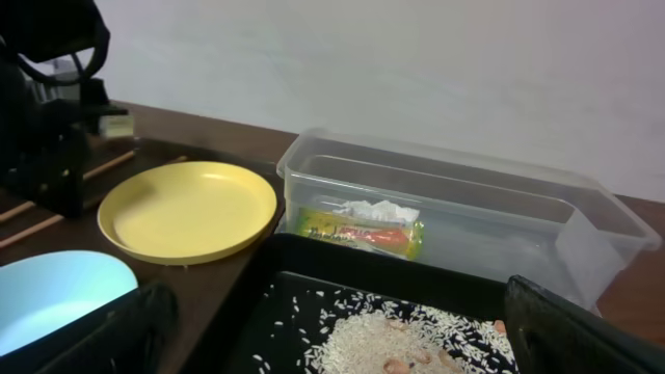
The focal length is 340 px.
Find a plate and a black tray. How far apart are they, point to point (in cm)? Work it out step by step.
Plate: at (188, 212), depth ≈ 38.7 cm
Black tray: at (298, 264), depth ≈ 32.2 cm
Offset across the image ≈ 14.0 cm
Depth offset = 38.7 - 32.2 = 6.5 cm
Distance = sqrt(offset across the image^2 + depth offset^2) = sqrt(14.0^2 + 6.5^2) = 15.4 cm
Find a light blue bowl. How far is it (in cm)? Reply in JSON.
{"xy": [58, 285], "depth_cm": 25.9}
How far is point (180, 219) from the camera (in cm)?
37.4
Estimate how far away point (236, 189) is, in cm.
43.4
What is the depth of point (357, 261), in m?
0.310
